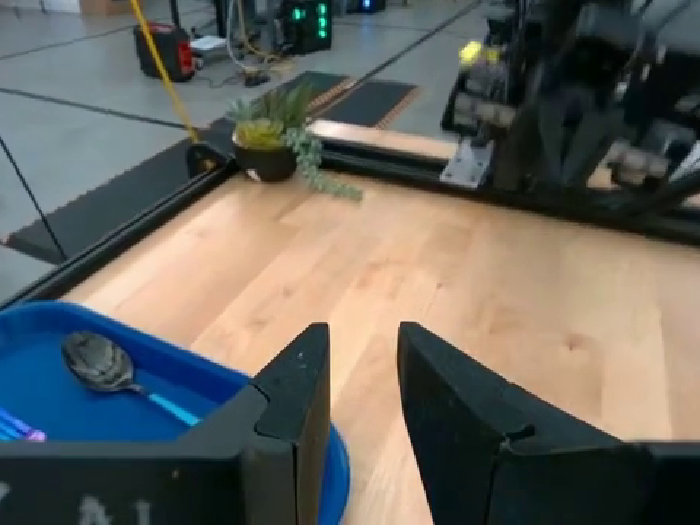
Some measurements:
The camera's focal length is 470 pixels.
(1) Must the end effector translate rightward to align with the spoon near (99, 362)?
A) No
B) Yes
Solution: A
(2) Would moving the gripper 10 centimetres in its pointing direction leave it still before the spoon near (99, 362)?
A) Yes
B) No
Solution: A
